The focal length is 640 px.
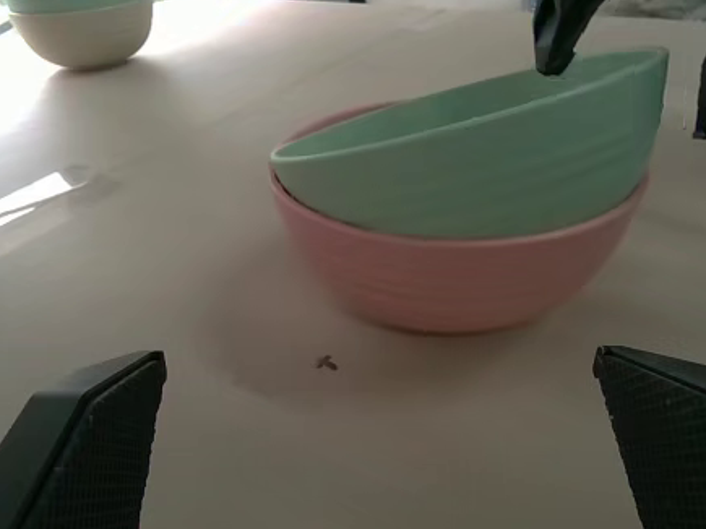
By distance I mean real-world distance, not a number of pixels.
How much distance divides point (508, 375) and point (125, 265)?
7.04 inches

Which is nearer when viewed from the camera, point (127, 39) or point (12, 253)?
point (12, 253)

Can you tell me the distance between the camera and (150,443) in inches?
3.62

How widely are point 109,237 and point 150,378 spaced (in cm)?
24.4

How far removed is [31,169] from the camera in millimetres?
406

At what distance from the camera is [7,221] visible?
0.343 metres

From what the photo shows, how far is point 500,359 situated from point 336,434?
62 millimetres

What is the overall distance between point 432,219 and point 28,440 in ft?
0.454

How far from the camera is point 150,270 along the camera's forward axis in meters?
0.287

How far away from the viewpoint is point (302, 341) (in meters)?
0.233

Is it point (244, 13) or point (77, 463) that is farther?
point (244, 13)

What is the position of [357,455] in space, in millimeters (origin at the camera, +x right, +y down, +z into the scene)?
(1, 56, 185)

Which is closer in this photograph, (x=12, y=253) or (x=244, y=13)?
(x=12, y=253)

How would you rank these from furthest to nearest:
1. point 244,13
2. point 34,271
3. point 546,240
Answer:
1. point 244,13
2. point 34,271
3. point 546,240

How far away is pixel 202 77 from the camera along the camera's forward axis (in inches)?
22.46

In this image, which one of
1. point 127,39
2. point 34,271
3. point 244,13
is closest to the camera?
point 34,271

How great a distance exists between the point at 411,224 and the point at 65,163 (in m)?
0.307

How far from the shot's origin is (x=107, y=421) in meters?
0.076

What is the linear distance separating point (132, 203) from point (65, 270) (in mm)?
69

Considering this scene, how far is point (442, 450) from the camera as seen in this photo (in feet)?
0.604

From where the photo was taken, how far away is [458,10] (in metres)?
0.722

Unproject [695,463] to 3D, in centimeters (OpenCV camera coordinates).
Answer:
(4.1, 2.4, 7.7)

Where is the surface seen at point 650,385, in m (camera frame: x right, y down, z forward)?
(0.040, 0.016, 0.087)
